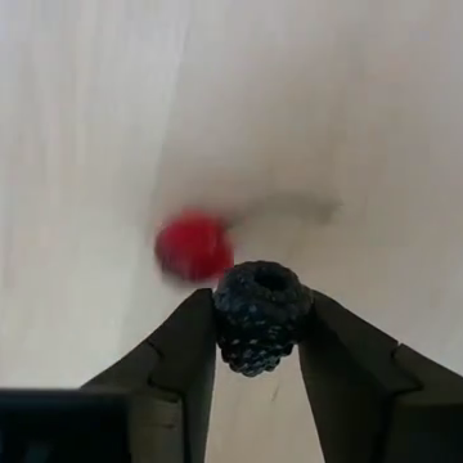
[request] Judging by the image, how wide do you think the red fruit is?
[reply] 2.4cm.
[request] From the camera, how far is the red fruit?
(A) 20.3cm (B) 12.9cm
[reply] B
